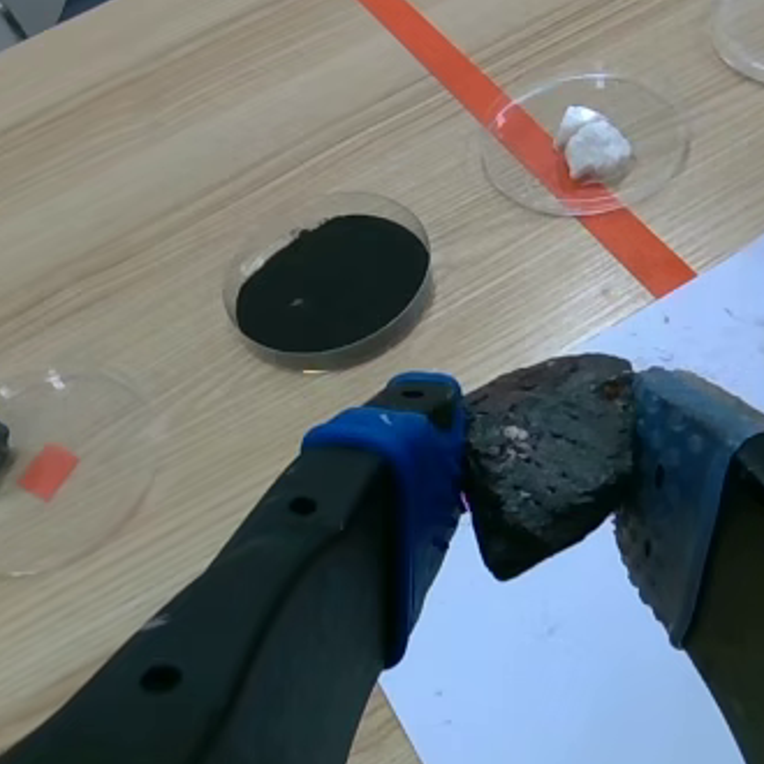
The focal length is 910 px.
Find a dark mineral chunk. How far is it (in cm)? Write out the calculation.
Location: (552, 424)
Edges: (549, 362), (549, 554)
Apparent span = 554 - 362 = 192 px
Physical span ≈ 2.6 cm
Depth = focal length × physical span / apparent span = 910 × 2.6 / 192 = 12.3 cm
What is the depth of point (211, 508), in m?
0.338
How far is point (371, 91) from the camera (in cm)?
45.6
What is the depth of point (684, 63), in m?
0.429
